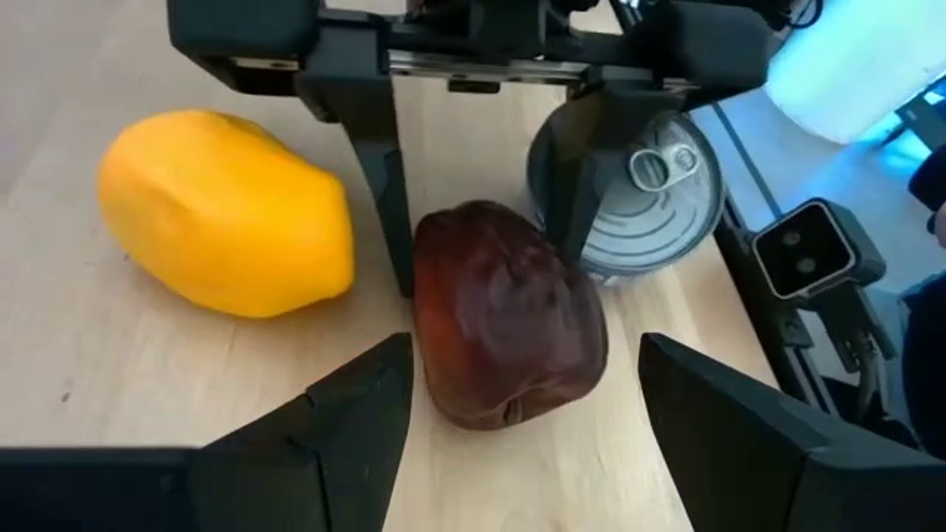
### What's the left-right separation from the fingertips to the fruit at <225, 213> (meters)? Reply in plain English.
I'd say 0.087 metres left.

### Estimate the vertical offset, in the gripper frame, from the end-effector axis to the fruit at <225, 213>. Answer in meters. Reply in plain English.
The fruit at <225, 213> is 0.022 metres up.

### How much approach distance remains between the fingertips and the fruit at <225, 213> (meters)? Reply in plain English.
0.046 metres from the fingertips.

